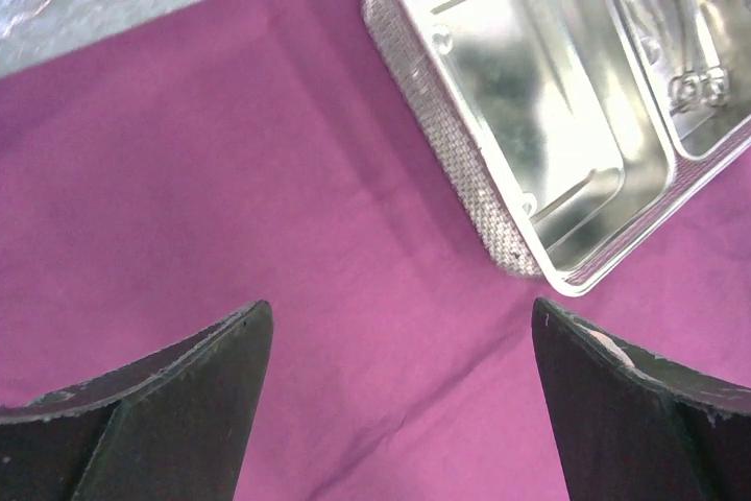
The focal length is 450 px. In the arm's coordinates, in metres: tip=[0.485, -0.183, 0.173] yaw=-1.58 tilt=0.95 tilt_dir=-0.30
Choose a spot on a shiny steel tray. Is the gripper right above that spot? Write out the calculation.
Shiny steel tray: at (590, 103)
Spot straight below the gripper: (313, 283)
Offset right in the picture ~ 0.231 m
Offset up in the picture ~ 0.142 m
Picture right, in the arm's axes = (cos(yaw), sin(yaw)) = (cos(-1.58), sin(-1.58)) = (-0.009, -1.000)
Picture up, in the arm's axes = (-sin(yaw), cos(yaw)) = (1.000, -0.009)
Move = offset right * picture right + offset up * picture up = 0.231 * (-0.009, -1.000) + 0.142 * (1.000, -0.009) = (0.140, -0.232) m
Goal = tip + move = (0.485, -0.183) + (0.140, -0.232) = (0.625, -0.415) m
Distance to move = sqrt(0.140**2 + (-0.232)**2) = 0.271 m
Lined up (within 0.02 m)? 0.271 >= 0.02, so no
